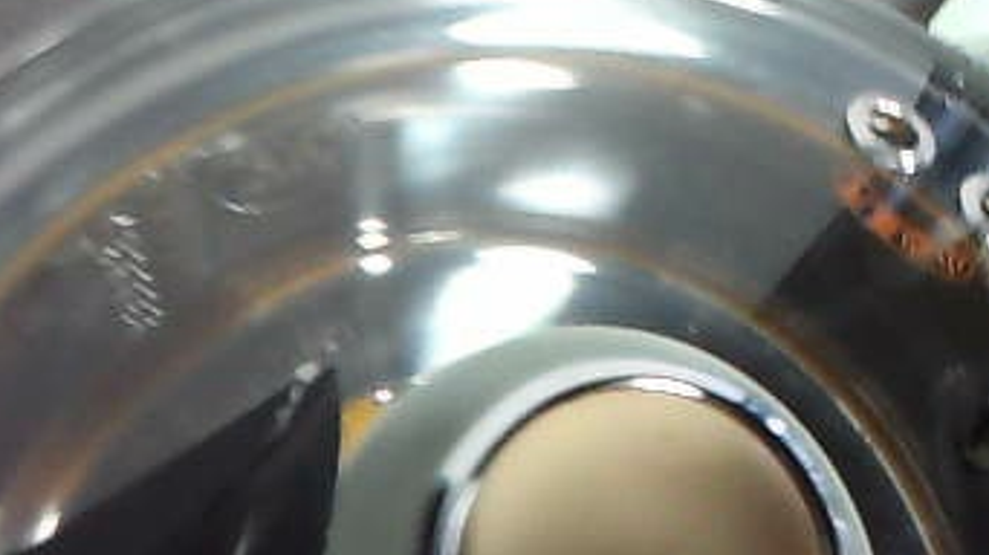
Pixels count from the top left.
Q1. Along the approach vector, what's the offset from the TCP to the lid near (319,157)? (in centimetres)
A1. roughly 11.0 cm

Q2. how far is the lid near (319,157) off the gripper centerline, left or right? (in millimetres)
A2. left: 59 mm

